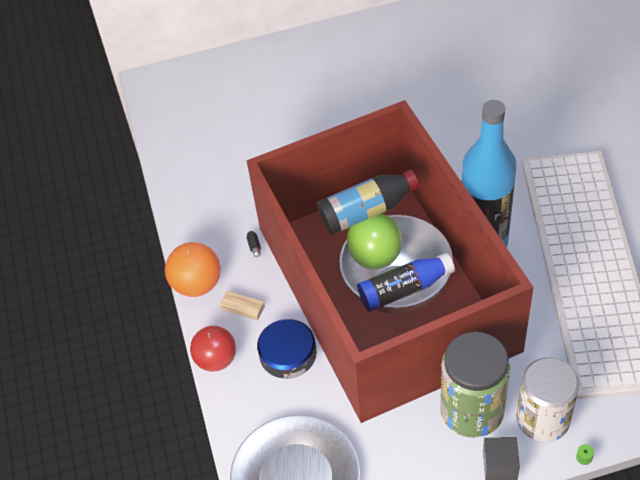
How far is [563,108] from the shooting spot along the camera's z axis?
1864mm

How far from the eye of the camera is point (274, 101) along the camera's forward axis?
192.2cm

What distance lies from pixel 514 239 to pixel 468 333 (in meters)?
0.309

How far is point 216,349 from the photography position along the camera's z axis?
156.8 cm

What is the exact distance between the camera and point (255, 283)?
5.574ft

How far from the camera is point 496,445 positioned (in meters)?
1.465

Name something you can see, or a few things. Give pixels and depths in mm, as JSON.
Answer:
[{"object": "can", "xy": [287, 348], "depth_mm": 1586}, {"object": "block", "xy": [242, 305], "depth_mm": 1658}]

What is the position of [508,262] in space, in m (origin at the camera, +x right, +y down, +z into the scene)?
(0.253, 0.030, 1.483)

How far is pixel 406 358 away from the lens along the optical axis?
57.40 inches

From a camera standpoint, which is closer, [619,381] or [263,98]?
[619,381]

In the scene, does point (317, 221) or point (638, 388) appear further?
point (317, 221)

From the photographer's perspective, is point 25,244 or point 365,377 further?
point 25,244

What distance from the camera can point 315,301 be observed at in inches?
59.74

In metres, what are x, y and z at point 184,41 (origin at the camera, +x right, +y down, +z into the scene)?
(-0.243, -0.356, 1.982)

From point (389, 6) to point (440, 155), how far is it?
0.541m

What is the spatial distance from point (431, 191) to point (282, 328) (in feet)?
1.020

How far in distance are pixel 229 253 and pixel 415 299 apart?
305mm

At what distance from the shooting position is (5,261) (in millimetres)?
2655
